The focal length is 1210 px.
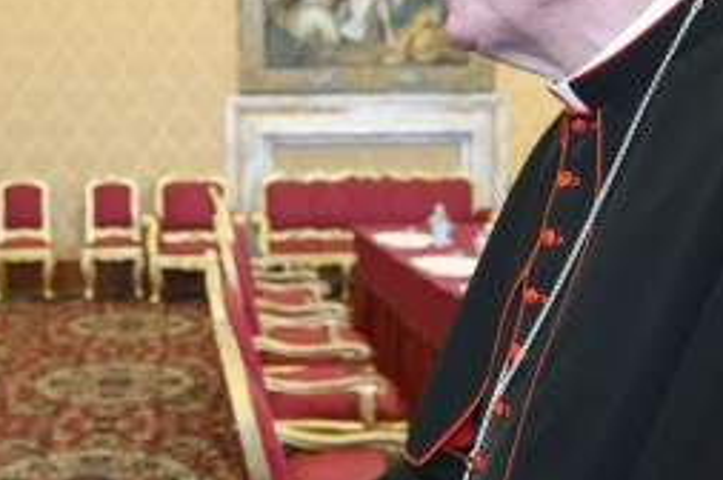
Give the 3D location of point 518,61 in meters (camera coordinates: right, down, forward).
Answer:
(0.19, -0.22, 1.48)

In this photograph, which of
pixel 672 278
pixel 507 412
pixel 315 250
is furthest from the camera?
pixel 315 250

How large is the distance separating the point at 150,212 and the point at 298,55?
6.87 feet

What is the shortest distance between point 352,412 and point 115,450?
1532 millimetres

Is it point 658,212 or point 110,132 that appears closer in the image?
point 658,212

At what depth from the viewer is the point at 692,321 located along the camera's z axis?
3.59ft

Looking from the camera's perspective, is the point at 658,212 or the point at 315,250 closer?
the point at 658,212

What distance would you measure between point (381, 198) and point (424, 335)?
5765 millimetres

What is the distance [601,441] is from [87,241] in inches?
409

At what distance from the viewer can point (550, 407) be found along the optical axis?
3.79ft

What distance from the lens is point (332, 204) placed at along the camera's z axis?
36.5 ft

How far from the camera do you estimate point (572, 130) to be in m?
1.44

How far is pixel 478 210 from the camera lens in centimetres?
1115

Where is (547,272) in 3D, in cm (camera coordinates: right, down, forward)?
(21, 4, 140)

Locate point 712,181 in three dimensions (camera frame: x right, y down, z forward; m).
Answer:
(0.32, -0.05, 1.10)

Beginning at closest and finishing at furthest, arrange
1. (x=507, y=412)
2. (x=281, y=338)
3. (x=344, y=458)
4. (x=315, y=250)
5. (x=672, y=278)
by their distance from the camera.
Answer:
(x=672, y=278), (x=507, y=412), (x=344, y=458), (x=281, y=338), (x=315, y=250)

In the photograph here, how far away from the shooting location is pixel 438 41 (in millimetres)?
11844

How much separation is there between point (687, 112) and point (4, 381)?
6700 millimetres

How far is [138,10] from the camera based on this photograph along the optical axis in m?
11.6

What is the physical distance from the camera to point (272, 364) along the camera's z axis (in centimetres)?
568

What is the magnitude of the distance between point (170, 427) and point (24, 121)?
618cm

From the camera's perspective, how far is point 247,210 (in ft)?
38.8

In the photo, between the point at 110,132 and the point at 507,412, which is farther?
the point at 110,132
